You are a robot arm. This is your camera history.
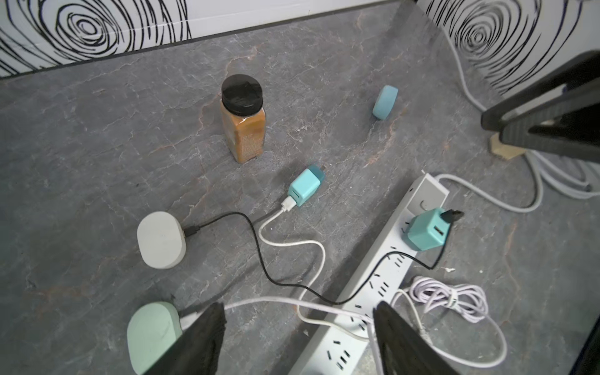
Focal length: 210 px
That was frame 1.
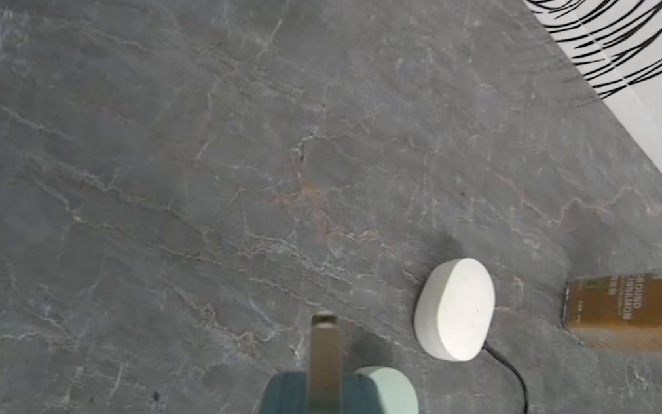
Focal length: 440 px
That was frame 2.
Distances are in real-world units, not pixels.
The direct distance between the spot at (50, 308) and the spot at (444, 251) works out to 8.8 in.
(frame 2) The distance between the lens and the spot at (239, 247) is 8.6 in.
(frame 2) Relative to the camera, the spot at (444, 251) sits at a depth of 11.6 in.
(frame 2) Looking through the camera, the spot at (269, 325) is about 8.6 in away.
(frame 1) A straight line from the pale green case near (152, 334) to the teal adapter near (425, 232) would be 11.8 in long.
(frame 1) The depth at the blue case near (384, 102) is 14.2 in.
